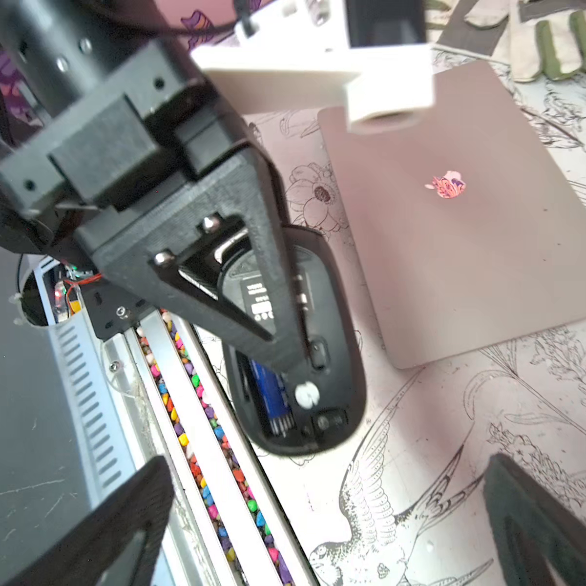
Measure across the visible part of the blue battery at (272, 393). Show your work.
Actual size: about 2.8 cm
Edges: (264, 367), (285, 431)
Size in pixels = sqrt((285 - 264)^2 + (431 - 367)^2) = 67 px
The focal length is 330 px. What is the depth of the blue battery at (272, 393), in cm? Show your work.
Depth = focal length * actual size / size in pixels = 330 * 2.8 / 67 = 13.8 cm
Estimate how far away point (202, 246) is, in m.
0.131
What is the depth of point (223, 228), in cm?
12.7
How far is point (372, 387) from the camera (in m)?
0.287
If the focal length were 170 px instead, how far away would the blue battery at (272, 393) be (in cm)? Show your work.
Depth = focal length * actual size / size in pixels = 170 * 2.8 / 67 = 7.1 cm
